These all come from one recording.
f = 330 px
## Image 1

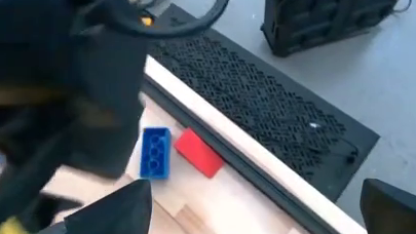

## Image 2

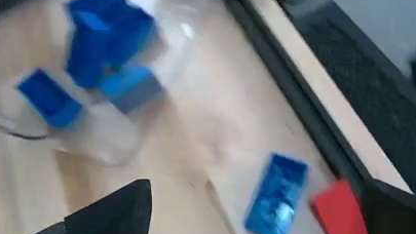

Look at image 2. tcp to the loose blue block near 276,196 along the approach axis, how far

5.1 inches.

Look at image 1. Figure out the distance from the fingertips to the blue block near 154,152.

12.8 inches.

